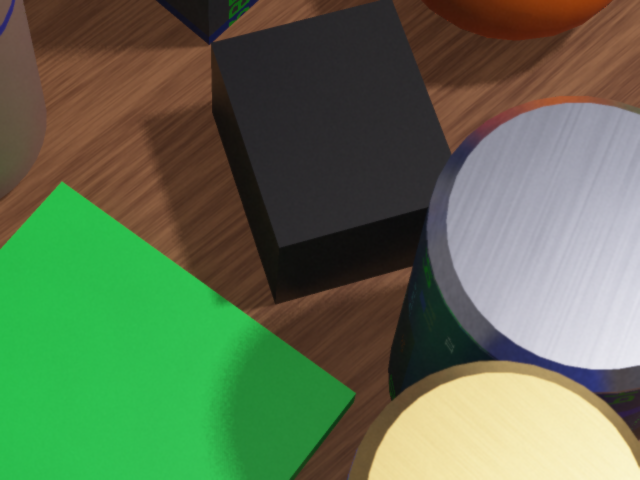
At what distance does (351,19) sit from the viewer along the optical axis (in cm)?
47.5

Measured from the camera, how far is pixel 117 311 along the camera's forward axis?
473 millimetres

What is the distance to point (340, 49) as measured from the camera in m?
0.471

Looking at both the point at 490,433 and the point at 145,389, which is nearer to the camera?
the point at 490,433

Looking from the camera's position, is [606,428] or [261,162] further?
[261,162]

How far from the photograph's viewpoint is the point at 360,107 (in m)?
0.464

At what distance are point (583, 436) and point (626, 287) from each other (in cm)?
4.3

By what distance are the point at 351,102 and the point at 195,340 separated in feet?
0.263

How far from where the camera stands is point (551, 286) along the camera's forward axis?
372mm

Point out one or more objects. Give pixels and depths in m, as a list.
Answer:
- block [329,145]: 0.459 m

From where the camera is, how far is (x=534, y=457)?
0.344m

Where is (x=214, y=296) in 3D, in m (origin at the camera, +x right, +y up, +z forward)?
(-0.030, -0.016, 0.476)

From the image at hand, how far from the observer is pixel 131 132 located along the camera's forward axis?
1.656 ft

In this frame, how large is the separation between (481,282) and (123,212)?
0.156 meters

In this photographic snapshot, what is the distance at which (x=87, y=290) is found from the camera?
47.5 cm

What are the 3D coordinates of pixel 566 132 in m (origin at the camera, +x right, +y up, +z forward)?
(0.057, 0.025, 0.388)

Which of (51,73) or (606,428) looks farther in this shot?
(51,73)

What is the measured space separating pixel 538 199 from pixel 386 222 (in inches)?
3.14
